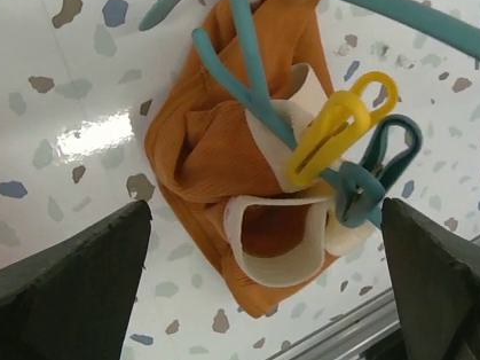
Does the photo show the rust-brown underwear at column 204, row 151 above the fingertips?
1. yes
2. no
1
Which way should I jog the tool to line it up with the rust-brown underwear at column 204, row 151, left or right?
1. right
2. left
2
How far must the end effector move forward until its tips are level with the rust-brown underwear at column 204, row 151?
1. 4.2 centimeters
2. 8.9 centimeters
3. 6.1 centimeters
3
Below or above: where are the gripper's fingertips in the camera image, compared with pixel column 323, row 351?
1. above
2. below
1
